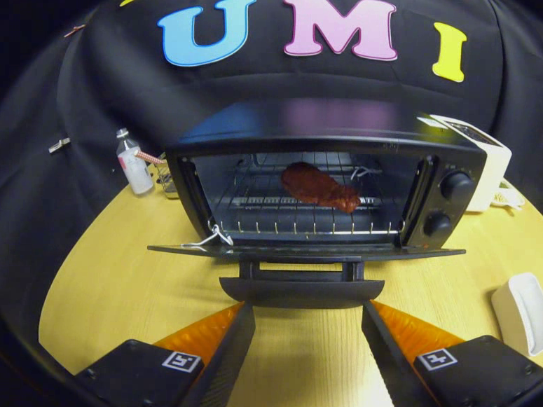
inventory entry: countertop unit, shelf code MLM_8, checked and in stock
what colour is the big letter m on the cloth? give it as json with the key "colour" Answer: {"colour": "pink"}
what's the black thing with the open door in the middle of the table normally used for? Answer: heating or toasting food
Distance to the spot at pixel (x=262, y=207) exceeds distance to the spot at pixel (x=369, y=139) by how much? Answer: 17.5 cm
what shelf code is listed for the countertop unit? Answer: the shelf code listed is MLM_8.
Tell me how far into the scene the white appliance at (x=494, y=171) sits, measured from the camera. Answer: 24.7 cm
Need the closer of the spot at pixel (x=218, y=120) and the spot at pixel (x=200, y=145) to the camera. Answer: The spot at pixel (x=200, y=145)
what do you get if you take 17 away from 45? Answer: 28
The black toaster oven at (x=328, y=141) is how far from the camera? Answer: 17.9 cm
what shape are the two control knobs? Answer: round
